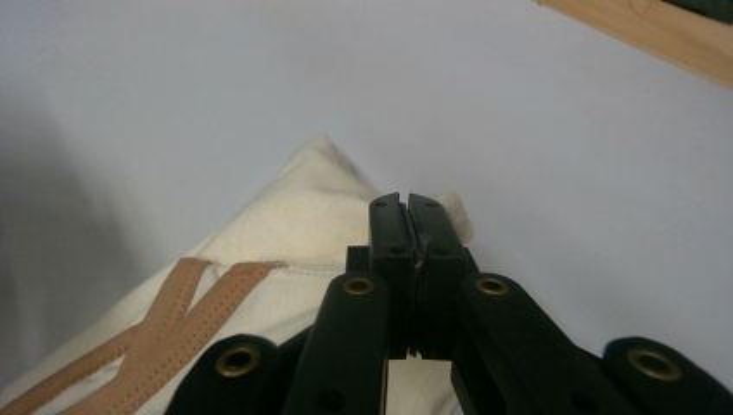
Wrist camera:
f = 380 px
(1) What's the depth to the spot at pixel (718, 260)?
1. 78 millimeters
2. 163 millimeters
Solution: 2. 163 millimeters
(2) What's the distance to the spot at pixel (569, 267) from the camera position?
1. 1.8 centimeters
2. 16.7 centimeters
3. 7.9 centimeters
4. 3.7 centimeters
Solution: 2. 16.7 centimeters
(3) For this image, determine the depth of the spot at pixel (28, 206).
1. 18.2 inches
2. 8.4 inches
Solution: 2. 8.4 inches
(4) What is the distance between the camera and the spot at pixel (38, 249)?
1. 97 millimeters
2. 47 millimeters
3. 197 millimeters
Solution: 3. 197 millimeters
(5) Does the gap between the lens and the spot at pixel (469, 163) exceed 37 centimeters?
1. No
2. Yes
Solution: 1. No
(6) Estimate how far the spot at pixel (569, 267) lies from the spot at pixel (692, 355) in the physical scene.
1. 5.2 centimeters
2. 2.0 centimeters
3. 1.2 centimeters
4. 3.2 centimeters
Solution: 1. 5.2 centimeters
